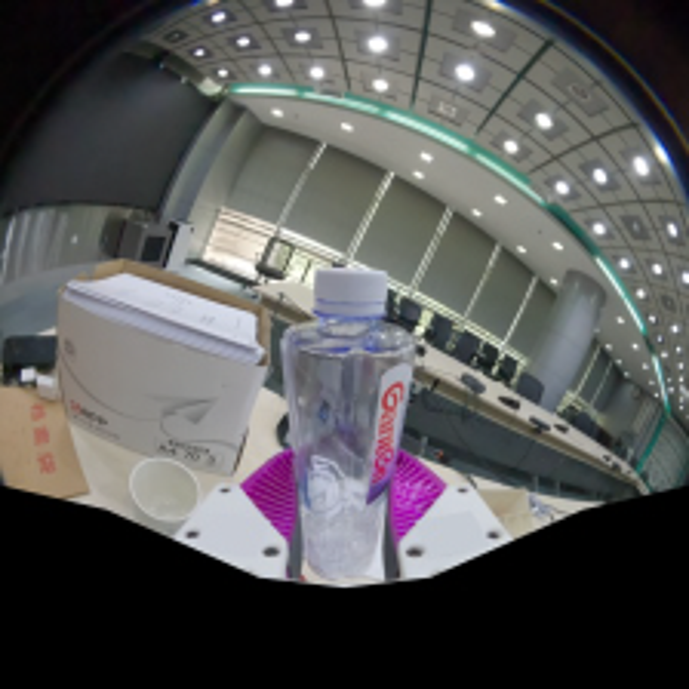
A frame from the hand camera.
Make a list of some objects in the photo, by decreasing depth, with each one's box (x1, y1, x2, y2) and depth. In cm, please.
black office chair: [498, 354, 517, 384], 545.6 cm
black office chair: [477, 341, 498, 375], 533.4 cm
black office chair: [397, 298, 421, 332], 489.2 cm
black office chair: [424, 314, 452, 351], 482.2 cm
black office chair: [452, 329, 480, 366], 472.6 cm
black office chair: [252, 237, 295, 286], 397.4 cm
black office chair: [517, 372, 544, 403], 293.2 cm
white paper stack: [65, 274, 265, 363], 28.5 cm
white cardboard box: [58, 261, 271, 474], 24.6 cm
white paper cup: [129, 458, 200, 535], 22.9 cm

